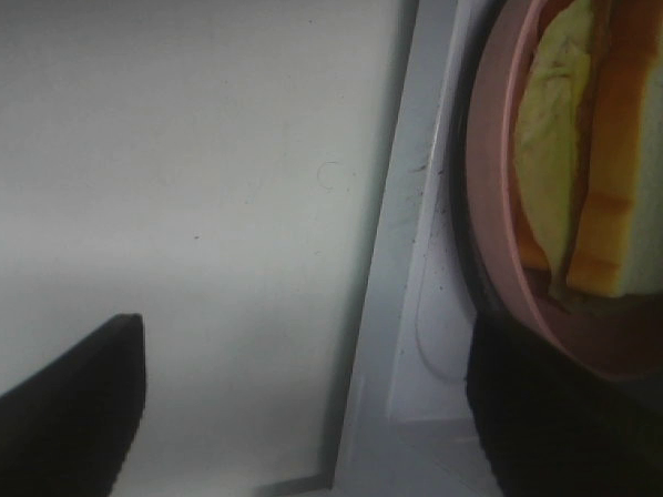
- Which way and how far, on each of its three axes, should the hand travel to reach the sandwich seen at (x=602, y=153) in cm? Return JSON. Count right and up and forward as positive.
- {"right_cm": 12.1, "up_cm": 1.3, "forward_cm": 11.5}
